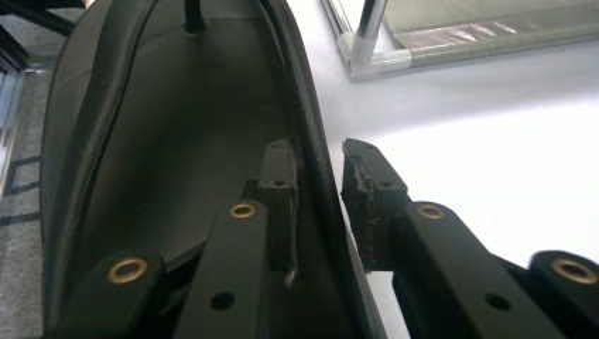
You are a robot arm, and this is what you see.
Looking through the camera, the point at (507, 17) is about 189 millimetres away.
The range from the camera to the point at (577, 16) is 191 millimetres.
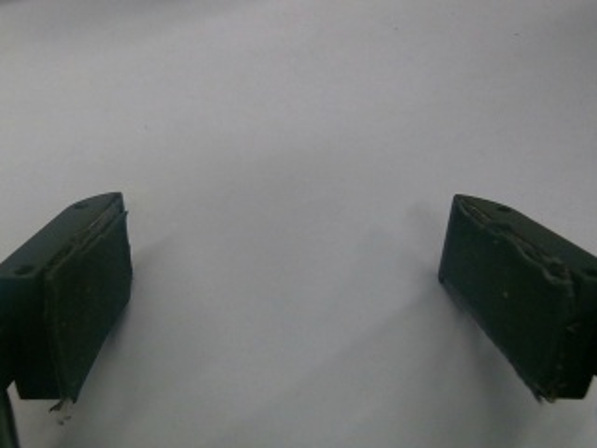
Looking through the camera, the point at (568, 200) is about 128 millimetres away.
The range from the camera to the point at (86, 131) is 127 millimetres.
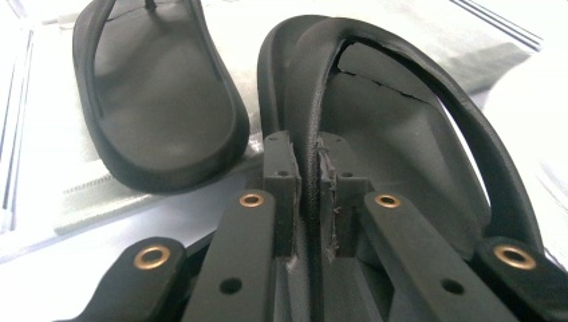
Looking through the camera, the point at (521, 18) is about 342 millimetres away.
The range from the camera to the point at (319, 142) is 104 millimetres.
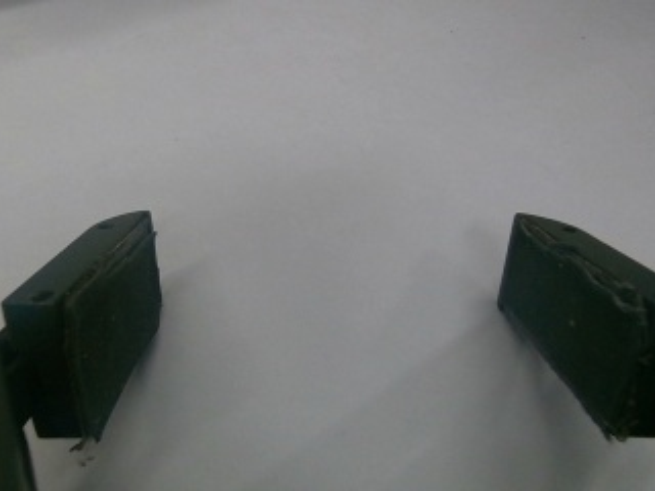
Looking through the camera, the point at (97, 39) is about 159 millimetres away.
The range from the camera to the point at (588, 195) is 129 millimetres.
